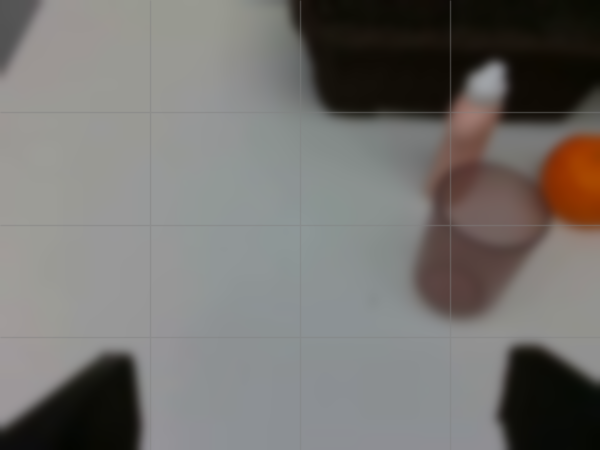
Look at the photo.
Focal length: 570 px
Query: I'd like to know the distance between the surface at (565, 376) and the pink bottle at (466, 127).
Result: about 0.330 metres
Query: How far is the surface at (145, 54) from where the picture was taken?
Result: about 0.561 metres
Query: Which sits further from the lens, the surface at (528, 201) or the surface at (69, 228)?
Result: the surface at (69, 228)
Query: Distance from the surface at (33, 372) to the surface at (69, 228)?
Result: about 0.115 metres
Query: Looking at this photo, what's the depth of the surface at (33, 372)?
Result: about 0.372 metres
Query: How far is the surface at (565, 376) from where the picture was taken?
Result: about 0.102 metres
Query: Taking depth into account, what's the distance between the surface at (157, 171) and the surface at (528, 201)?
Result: about 0.290 metres
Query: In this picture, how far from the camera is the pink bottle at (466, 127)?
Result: about 0.409 metres
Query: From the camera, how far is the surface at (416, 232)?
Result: about 0.455 metres
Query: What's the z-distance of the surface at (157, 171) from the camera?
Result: about 0.477 metres
